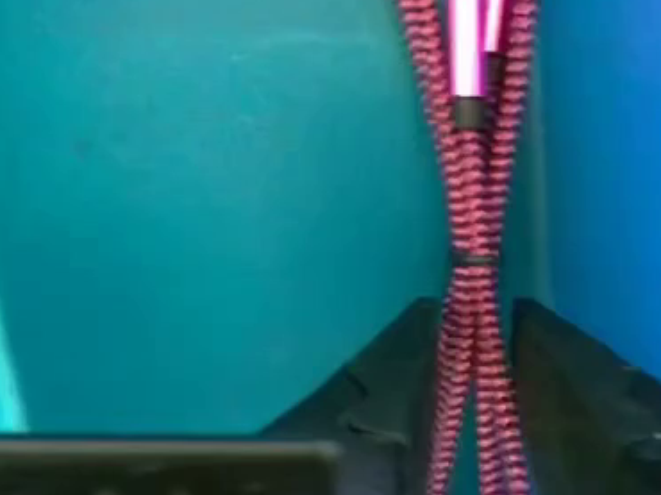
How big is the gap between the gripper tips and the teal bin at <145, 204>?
Looks like 67 millimetres.
